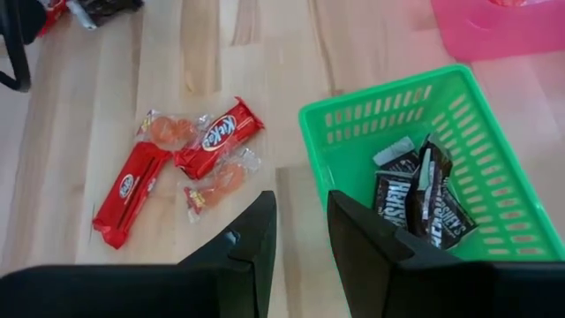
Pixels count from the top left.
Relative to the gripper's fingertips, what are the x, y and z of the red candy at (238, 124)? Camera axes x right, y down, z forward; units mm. -46, -46, 133
